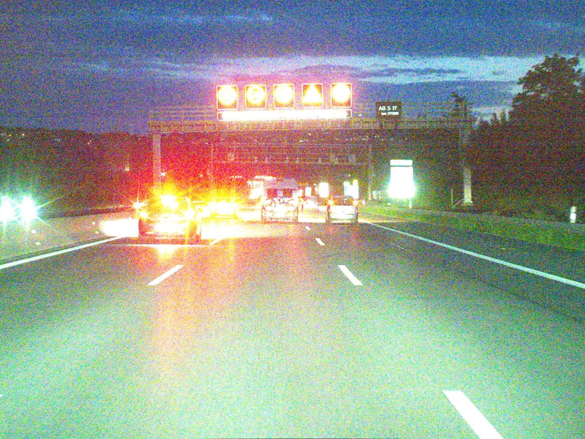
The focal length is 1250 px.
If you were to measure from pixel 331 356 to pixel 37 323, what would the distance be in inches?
167

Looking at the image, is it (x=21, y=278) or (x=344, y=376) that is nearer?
(x=344, y=376)

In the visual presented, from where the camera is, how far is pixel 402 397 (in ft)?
31.4

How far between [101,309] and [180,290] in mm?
3378

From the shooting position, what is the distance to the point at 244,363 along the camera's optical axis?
1119 centimetres

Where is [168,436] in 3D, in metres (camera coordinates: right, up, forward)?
(-0.78, -1.36, 7.94)

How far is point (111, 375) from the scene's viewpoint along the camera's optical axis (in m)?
10.5

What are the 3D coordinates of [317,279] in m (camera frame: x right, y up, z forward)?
(0.46, -1.07, 22.55)

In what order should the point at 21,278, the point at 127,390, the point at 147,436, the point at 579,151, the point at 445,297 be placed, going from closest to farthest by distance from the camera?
the point at 147,436 < the point at 127,390 < the point at 445,297 < the point at 21,278 < the point at 579,151

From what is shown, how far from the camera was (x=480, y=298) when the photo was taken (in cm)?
1863

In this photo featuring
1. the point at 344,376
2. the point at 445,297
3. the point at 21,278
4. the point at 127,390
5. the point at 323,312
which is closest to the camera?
the point at 127,390

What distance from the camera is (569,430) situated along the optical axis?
8236mm

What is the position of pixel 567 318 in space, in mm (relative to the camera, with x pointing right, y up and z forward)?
(3474, -1239, 15792)

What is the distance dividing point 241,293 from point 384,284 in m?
3.49

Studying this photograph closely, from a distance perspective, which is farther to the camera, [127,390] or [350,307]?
[350,307]

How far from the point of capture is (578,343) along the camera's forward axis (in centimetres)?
1302

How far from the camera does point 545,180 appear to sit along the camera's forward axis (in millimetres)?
66980

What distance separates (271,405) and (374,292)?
10.4 meters

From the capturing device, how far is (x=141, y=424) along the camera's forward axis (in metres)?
8.32

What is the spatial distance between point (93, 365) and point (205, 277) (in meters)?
11.8

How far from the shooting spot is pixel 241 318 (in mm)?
15346

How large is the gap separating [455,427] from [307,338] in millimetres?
4941
